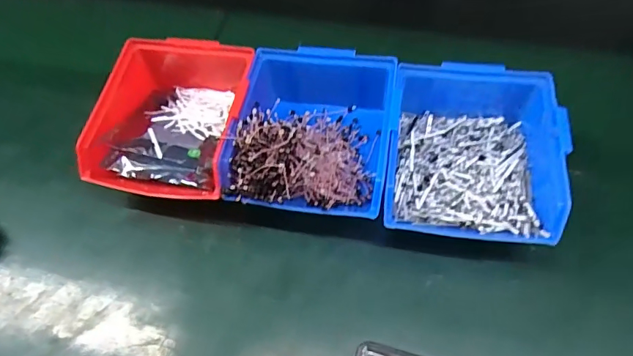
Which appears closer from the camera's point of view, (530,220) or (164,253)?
(530,220)

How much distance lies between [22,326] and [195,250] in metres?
0.138

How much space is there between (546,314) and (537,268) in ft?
0.113

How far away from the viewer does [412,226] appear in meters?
0.336

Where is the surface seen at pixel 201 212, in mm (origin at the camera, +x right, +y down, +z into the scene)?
(-98, 30, 386)

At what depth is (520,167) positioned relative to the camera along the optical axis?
14.21 inches

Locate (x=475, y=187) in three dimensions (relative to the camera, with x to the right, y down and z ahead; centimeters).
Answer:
(12.6, 0.7, 35.9)

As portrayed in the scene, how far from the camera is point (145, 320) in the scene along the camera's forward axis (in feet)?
1.126

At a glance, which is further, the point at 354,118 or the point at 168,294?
the point at 354,118

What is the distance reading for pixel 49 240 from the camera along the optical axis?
1.231ft

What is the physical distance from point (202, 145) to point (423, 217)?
18.8 cm

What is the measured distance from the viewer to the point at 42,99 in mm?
491

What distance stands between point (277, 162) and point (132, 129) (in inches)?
5.31

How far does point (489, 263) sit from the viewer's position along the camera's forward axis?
351 mm

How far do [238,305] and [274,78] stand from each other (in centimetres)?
20.1

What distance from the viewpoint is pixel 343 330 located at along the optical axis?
0.330m

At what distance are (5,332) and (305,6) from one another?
142.6cm

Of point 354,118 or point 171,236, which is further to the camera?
point 354,118

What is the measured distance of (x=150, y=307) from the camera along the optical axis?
349 mm

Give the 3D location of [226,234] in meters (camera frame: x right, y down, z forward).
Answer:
(-0.075, 0.047, 0.378)

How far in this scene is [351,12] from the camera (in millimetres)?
1529
